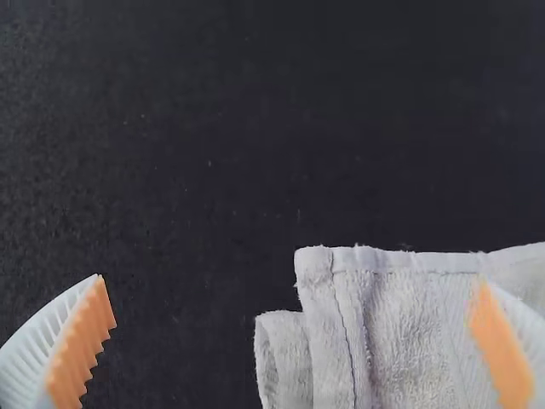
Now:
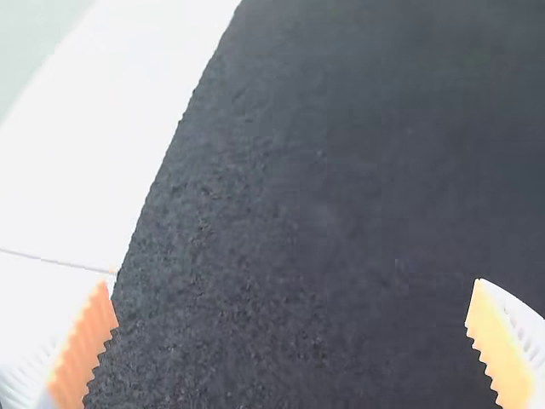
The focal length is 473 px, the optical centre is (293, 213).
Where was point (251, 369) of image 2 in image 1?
[10, 259]
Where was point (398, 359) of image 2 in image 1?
[151, 220]
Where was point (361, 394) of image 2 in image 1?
[117, 266]
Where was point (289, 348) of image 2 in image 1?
[41, 228]
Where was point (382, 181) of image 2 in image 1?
[131, 45]
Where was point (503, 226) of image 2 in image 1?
[268, 65]
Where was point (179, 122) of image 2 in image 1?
out of view
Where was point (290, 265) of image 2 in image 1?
[39, 143]
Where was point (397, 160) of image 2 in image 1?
[148, 24]
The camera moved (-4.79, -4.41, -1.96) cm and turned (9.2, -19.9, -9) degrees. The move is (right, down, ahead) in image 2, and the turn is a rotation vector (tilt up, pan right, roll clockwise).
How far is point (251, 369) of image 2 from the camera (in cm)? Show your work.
Match in image 1: (10, 259)
Lens distortion: too large to triangulate
Depth ≈ 23.7 cm
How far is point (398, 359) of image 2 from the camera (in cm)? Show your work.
Match in image 1: (151, 220)
Lens distortion: too large to triangulate
Depth ≈ 23.0 cm
